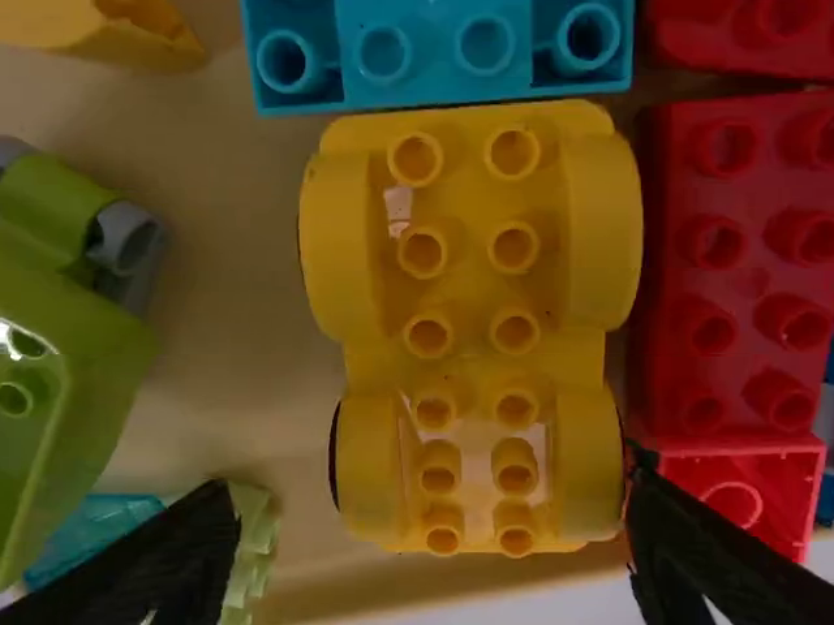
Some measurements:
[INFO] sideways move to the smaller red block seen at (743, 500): 6.5 centimetres to the right
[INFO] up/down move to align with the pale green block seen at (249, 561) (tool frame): 3.4 centimetres down
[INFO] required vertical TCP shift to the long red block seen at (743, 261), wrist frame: 4.2 centimetres up
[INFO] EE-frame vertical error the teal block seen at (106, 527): 4.3 centimetres down
